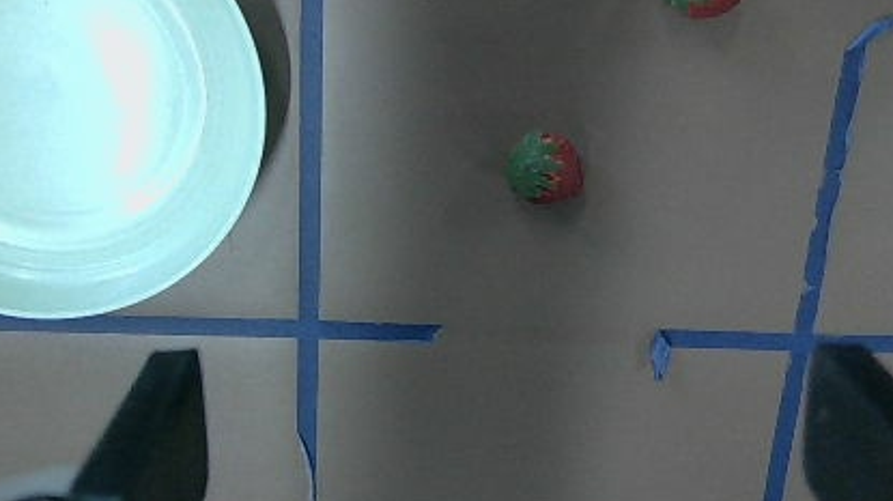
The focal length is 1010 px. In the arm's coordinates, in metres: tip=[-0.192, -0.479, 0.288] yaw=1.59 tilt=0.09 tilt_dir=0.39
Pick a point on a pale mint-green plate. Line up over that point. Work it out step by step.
Pale mint-green plate: pixel (29, 91)
Where the gripper would land: (449, 29)
Error right in the picture ≈ -0.182 m
Error up in the picture ≈ -0.022 m
Picture right, in the arm's axes = (cos(yaw), sin(yaw)) = (cos(1.59), sin(1.59)) = (-0.019, 1.000)
Picture up, in the arm's axes = (-sin(yaw), cos(yaw)) = (-1.000, -0.019)
Move = error right · picture right + error up · picture up = -0.182 · (-0.019, 1.000) + (-0.022) · (-1.000, -0.019) = (0.025, -0.182) m
New position = tip + move = (-0.192, -0.479) + (0.025, -0.182) = (-0.167, -0.661) m
Length of the move = √(0.025² + (-0.182)²) = 0.184 m
Already lined up (within 0.02 m)? 0.184 ≥ 0.02, so no
